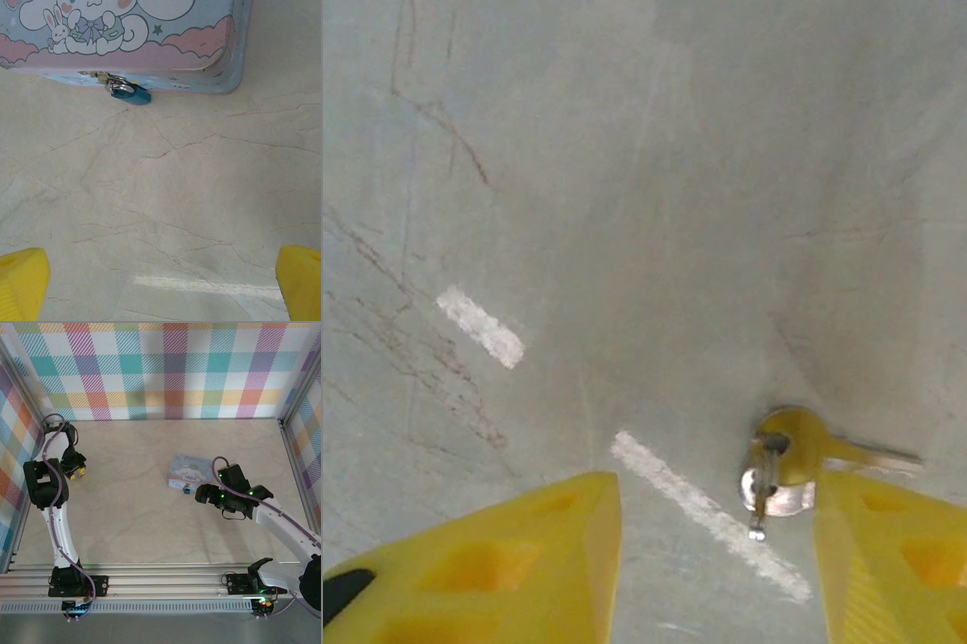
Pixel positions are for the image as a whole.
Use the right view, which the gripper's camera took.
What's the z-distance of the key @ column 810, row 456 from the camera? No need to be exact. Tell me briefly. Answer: It's roughly 10 cm from the lens.
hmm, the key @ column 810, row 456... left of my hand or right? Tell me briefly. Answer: From what I can see, right.
